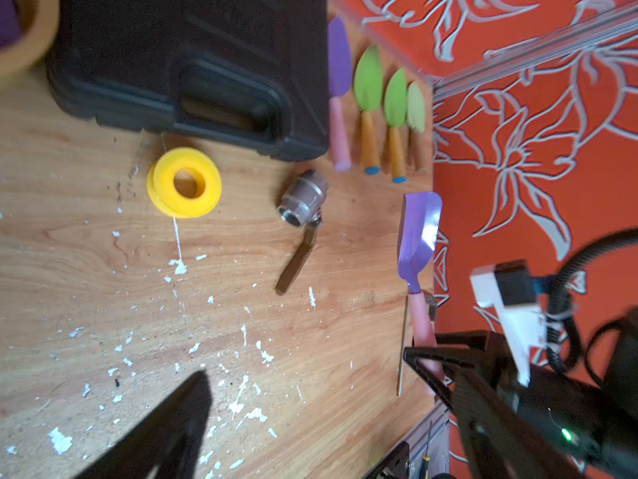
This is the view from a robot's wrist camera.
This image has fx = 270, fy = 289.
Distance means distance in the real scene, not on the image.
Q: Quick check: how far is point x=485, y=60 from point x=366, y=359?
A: about 65.7 cm
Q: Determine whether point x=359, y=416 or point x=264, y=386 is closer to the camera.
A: point x=264, y=386
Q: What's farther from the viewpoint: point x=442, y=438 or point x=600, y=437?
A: point x=442, y=438
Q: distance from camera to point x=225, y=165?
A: about 29.3 cm
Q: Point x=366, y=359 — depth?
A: about 46.2 cm
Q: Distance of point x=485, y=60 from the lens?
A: about 58.6 cm
